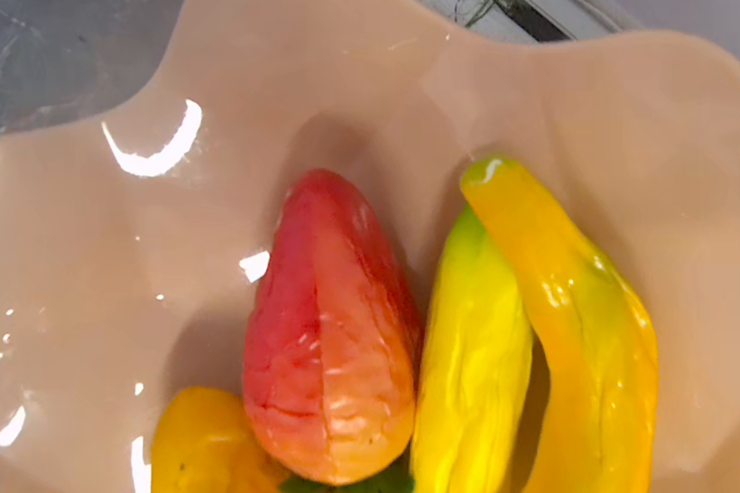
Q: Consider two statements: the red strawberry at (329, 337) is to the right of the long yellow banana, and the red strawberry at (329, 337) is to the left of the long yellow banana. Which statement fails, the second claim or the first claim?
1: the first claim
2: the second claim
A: 1: the first claim
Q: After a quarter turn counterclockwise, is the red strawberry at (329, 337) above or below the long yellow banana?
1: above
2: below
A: 2: below
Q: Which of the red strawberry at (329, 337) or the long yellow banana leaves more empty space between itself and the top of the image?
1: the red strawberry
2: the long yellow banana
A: 2: the long yellow banana
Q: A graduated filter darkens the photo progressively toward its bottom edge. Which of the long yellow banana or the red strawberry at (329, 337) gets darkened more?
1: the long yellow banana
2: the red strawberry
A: 1: the long yellow banana
